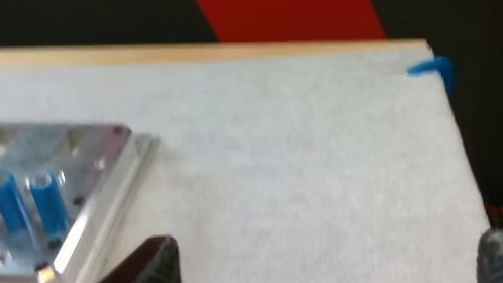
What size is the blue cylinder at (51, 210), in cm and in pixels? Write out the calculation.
Real size ≈ 4.6 cm
Endpoints: (40, 176), (59, 233)
Apparent size = √((59 - 40)² + (233 - 176)²) = 60 px
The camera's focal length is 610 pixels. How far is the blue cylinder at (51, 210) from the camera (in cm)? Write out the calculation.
Distance from the camera = focal length × real size / apparent size = 610 × 4.6 / 60 = 46.8 cm
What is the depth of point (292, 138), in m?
0.648
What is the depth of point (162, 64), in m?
0.792
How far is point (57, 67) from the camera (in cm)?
79.4
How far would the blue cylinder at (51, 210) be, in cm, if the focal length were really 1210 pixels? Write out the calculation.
Distance from the camera = focal length × real size / apparent size = 1210 × 4.6 / 60 = 92.8 cm
